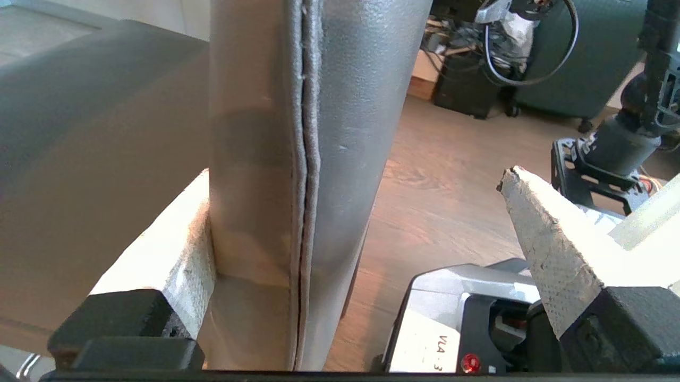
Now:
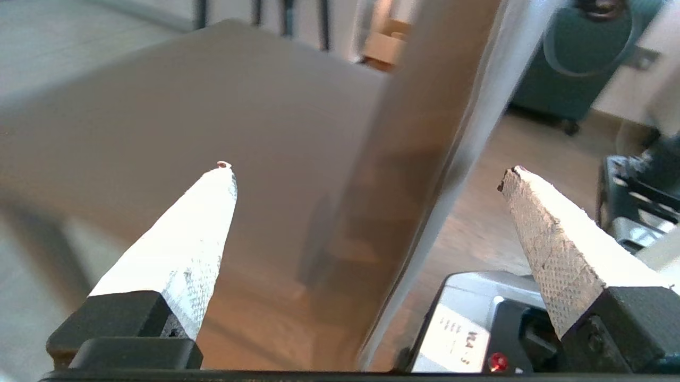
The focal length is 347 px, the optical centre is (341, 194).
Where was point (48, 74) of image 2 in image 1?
out of view
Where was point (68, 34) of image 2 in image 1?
[11, 55]
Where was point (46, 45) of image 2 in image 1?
out of view
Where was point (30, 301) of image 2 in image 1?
out of view
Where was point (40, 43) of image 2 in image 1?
out of view
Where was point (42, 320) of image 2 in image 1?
out of view
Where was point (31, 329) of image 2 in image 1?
out of view
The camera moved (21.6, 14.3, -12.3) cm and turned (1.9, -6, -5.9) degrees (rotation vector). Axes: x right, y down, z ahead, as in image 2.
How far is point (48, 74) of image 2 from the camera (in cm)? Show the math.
Same point in image 1: out of view, so can't triangulate
Depth ≈ 151.3 cm
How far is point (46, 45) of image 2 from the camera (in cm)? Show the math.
Same point in image 1: out of view, so can't triangulate
Depth ≈ 170.5 cm
